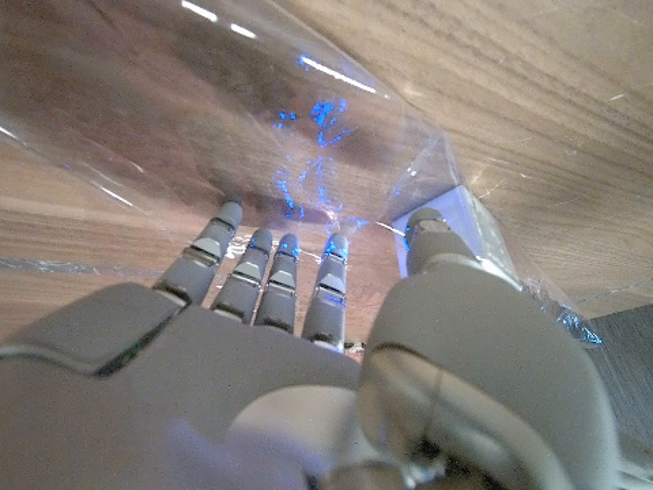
[request] Which sits closer to the camera, the surface at 278,221 or the surface at 123,86, in this frame? Format: JSON
[reply] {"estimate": "surface at 123,86"}
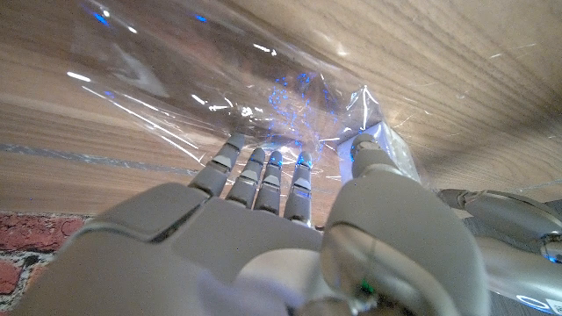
[request] Which sits closer to the camera, the surface at 434,48 or the surface at 423,166, in this frame? Format: JSON
[reply] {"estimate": "surface at 434,48"}
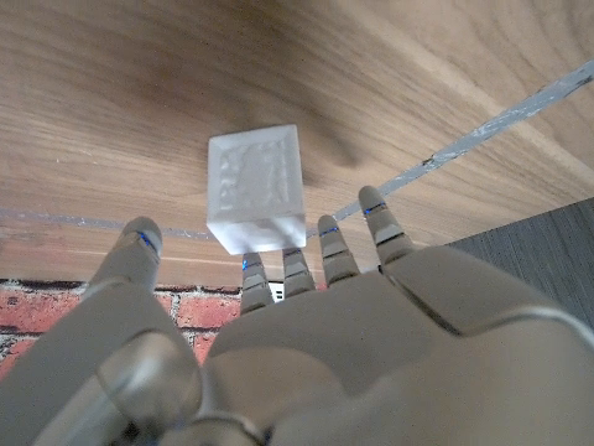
[request] Which sits closer to the camera, the surface at 155,154 or the surface at 172,259, in this frame? Format: JSON
[reply] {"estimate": "surface at 155,154"}
